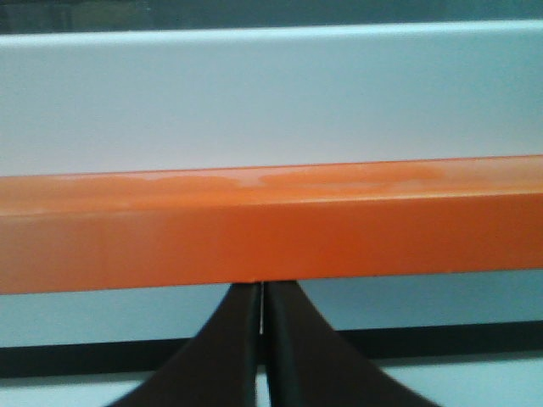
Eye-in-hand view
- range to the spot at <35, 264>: 9.8cm.
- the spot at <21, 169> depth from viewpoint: 11.3cm.
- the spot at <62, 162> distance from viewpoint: 11.6cm.
